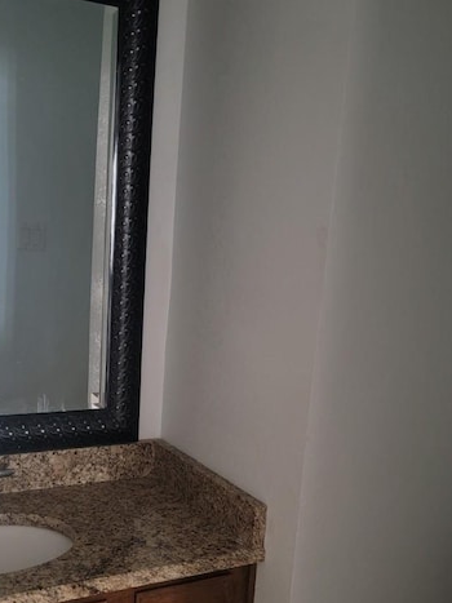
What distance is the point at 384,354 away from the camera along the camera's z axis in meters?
1.71

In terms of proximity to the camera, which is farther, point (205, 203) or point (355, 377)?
point (205, 203)

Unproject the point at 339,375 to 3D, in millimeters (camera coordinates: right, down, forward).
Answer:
(230, 151, 1649)

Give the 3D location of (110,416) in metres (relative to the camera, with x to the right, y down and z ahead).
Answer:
(-0.30, 0.30, 2.11)

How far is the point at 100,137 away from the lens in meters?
2.03

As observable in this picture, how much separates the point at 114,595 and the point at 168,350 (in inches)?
28.2

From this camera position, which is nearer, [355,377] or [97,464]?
[355,377]

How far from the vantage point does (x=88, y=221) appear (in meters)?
2.04

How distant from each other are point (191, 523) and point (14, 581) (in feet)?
1.55

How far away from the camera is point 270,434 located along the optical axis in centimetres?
174

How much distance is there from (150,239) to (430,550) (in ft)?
3.40

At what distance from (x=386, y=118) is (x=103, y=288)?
2.73 feet

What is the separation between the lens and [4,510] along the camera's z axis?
1.85 meters

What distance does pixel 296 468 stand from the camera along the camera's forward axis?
1654 mm

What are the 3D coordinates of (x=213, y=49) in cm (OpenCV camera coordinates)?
(-3, -59, 197)

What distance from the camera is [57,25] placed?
195cm

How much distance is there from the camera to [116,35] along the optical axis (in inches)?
79.1

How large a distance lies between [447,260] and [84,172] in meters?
0.89

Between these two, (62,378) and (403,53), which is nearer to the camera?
(403,53)

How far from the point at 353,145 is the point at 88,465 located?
105 centimetres

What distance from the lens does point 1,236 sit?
194 centimetres
